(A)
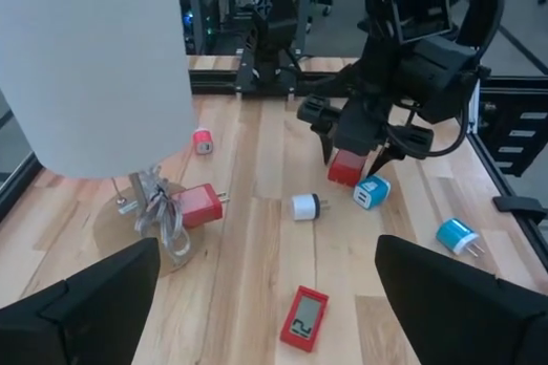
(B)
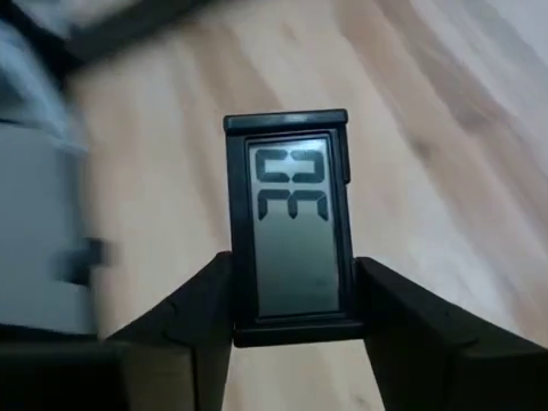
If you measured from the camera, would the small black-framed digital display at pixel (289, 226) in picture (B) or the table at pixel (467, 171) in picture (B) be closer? small black-framed digital display
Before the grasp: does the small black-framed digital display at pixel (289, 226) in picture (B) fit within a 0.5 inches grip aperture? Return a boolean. false
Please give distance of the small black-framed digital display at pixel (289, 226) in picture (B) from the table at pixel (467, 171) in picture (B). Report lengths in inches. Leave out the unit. 10.0
